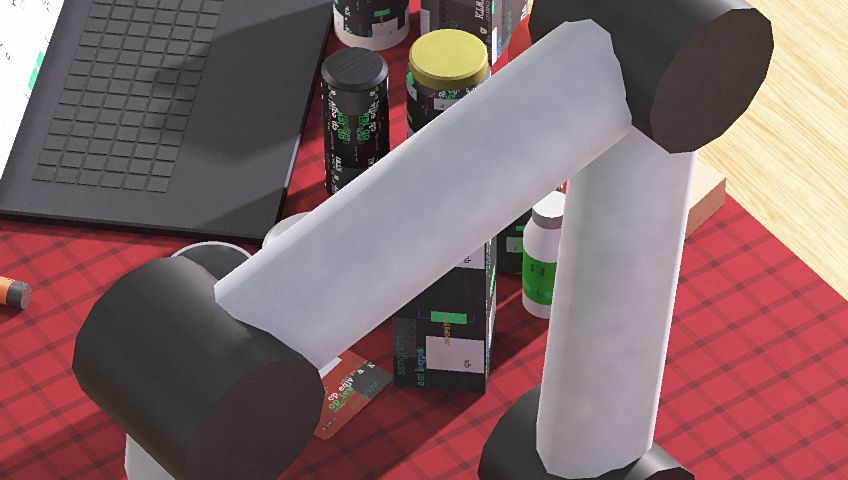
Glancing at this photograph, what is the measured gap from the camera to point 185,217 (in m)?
2.75

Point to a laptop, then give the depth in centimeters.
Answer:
(156, 112), 283.7 centimeters

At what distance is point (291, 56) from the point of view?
2.89 metres

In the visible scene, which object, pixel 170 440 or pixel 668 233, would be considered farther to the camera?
pixel 668 233

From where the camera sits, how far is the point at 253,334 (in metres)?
2.03

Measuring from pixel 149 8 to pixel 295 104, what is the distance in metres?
0.18

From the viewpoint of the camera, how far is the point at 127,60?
9.466ft

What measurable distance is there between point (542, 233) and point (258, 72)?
369 millimetres

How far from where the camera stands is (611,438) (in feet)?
7.64

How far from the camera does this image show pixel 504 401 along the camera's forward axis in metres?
2.61

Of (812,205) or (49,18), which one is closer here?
(49,18)

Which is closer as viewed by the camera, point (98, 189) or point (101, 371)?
point (101, 371)

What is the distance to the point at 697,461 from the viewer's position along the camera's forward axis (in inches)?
100.94

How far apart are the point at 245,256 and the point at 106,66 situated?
0.37 metres

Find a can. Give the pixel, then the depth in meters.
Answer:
[354, 114], 2.693 meters

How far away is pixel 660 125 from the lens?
211.3cm

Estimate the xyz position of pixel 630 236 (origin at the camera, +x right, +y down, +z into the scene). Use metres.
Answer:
(0.134, -0.002, 2.210)

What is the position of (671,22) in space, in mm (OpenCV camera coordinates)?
(152, -134, 2092)

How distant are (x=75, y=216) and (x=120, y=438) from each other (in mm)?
240
